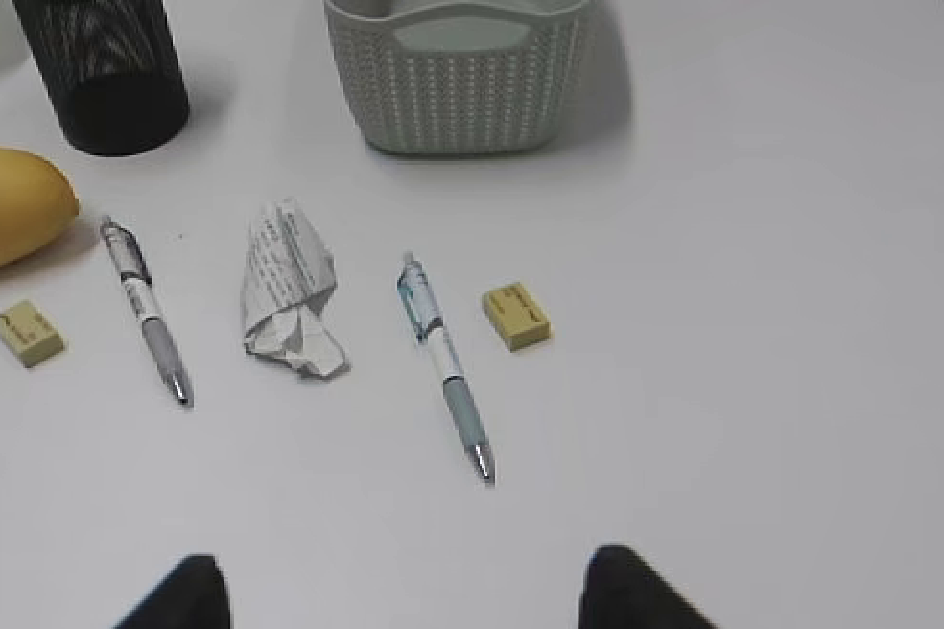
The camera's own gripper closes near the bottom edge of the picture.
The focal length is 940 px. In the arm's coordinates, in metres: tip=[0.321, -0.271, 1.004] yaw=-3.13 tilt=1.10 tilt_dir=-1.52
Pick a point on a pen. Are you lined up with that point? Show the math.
Pen: at (415, 288)
Where the gripper would land, going straight down: below the image
Error right in the image ≈ -0.005 m
Error up in the image ≈ 0.289 m
Image right, in the arm's axes = (cos(yaw), sin(yaw)) = (cos(-3.13), sin(-3.13)) = (-1.000, -0.012)
Image up, in the arm's axes = (-sin(yaw), cos(yaw)) = (0.012, -1.000)
Move = error right · image right + error up · image up = -0.005 · (-1.000, -0.012) + 0.289 · (0.012, -1.000) = (0.008, -0.289) m
Goal = tip + move = (0.321, -0.271) + (0.008, -0.289) = (0.329, -0.560) m
Length of the move = √(0.008² + (-0.289)²) = 0.289 m
Lined up (within 0.02 m)? 0.289 ≥ 0.02, so no
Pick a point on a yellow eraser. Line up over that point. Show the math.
Yellow eraser: at (513, 307)
Where the gripper would land, going straight down: below the image
Error right in the image ≈ 0.042 m
Error up in the image ≈ 0.269 m
Image right, in the arm's axes = (cos(yaw), sin(yaw)) = (cos(-3.13), sin(-3.13)) = (-1.000, -0.012)
Image up, in the arm's axes = (-sin(yaw), cos(yaw)) = (0.012, -1.000)
Move = error right · image right + error up · image up = 0.042 · (-1.000, -0.012) + 0.269 · (0.012, -1.000) = (-0.039, -0.270) m
Goal = tip + move = (0.321, -0.271) + (-0.039, -0.270) = (0.282, -0.541) m
Length of the move = √((-0.039)² + (-0.270)²) = 0.273 m
Lined up already (within 0.02 m)? 0.273 ≥ 0.02, so no
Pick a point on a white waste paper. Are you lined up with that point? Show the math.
White waste paper: at (290, 273)
Where the gripper would land, going straight down: below the image
Error right in the image ≈ -0.063 m
Error up in the image ≈ 0.282 m
Image right, in the arm's axes = (cos(yaw), sin(yaw)) = (cos(-3.13), sin(-3.13)) = (-1.000, -0.012)
Image up, in the arm's axes = (-sin(yaw), cos(yaw)) = (0.012, -1.000)
Move = error right · image right + error up · image up = -0.063 · (-1.000, -0.012) + 0.282 · (0.012, -1.000) = (0.066, -0.281) m
Goal = tip + move = (0.321, -0.271) + (0.066, -0.281) = (0.387, -0.552) m
Length of the move = √(0.066² + (-0.281)²) = 0.289 m
Lined up (within 0.02 m)? 0.289 ≥ 0.02, so no
